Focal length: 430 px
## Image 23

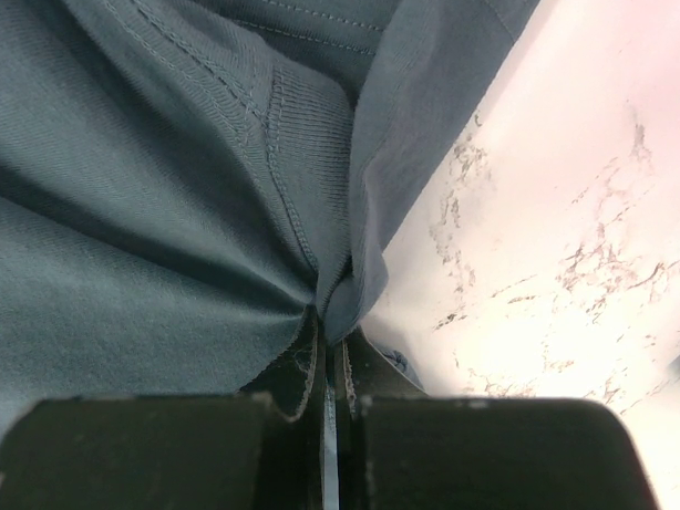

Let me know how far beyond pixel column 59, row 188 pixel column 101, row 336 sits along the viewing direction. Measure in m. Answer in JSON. {"result_m": 0.025}
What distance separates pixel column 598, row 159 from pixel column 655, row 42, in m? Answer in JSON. {"result_m": 0.034}
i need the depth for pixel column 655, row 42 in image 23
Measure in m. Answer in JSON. {"result_m": 0.119}
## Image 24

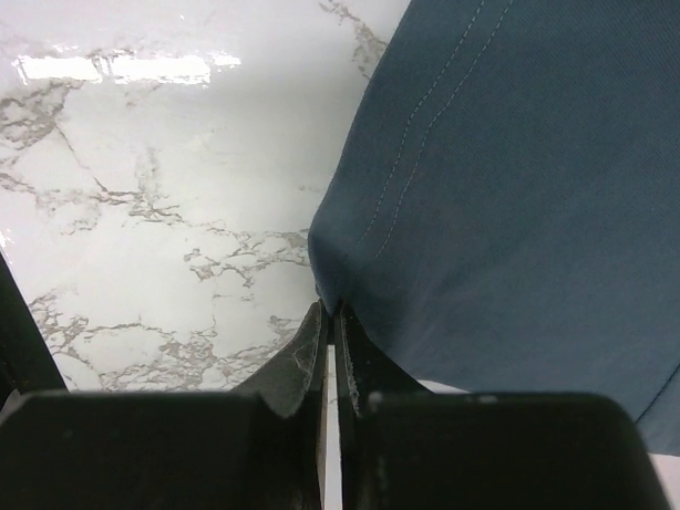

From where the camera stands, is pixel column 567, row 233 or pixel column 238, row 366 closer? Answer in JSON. {"result": "pixel column 567, row 233"}
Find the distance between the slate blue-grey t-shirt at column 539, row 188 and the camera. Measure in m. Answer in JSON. {"result_m": 0.133}
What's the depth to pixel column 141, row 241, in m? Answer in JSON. {"result_m": 0.134}
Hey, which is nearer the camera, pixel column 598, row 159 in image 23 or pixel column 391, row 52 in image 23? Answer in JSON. {"result": "pixel column 391, row 52 in image 23"}
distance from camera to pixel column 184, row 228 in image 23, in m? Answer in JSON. {"result_m": 0.130}
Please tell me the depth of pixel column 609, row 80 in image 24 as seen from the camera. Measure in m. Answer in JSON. {"result_m": 0.116}
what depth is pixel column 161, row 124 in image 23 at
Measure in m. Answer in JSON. {"result_m": 0.118}
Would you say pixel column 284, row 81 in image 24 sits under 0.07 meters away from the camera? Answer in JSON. {"result": false}
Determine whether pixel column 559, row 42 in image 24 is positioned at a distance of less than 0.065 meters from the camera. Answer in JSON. {"result": false}
